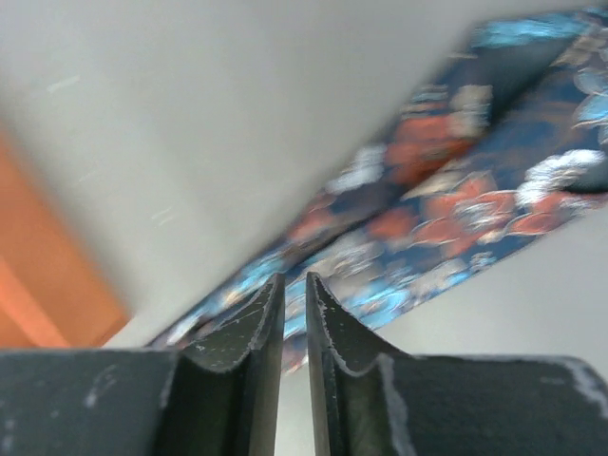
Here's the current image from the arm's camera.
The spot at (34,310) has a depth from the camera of 8in.
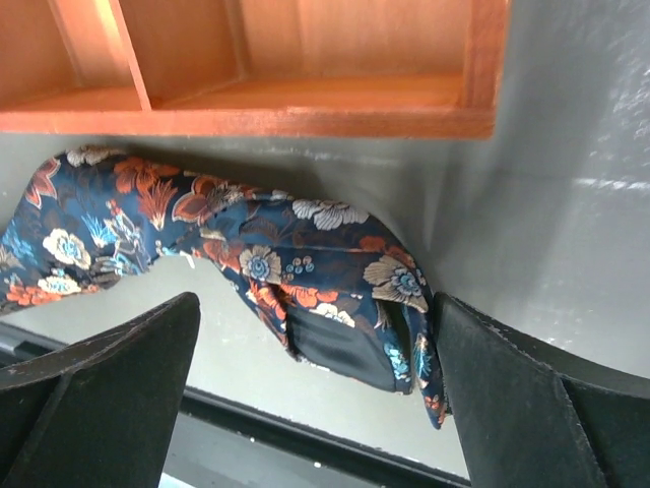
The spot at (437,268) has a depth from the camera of 6in.
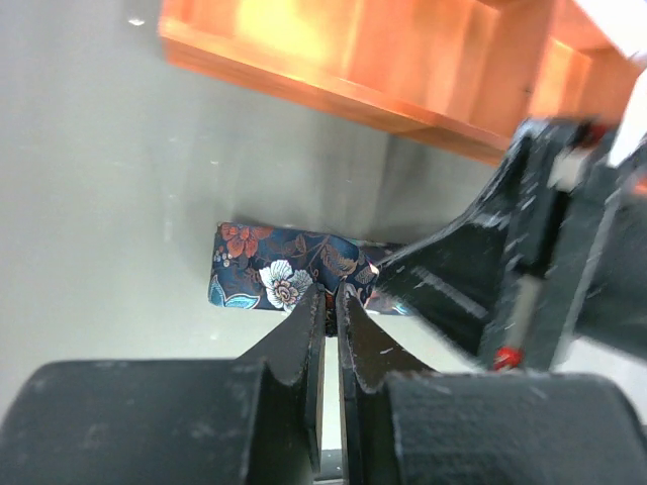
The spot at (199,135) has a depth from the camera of 8in.
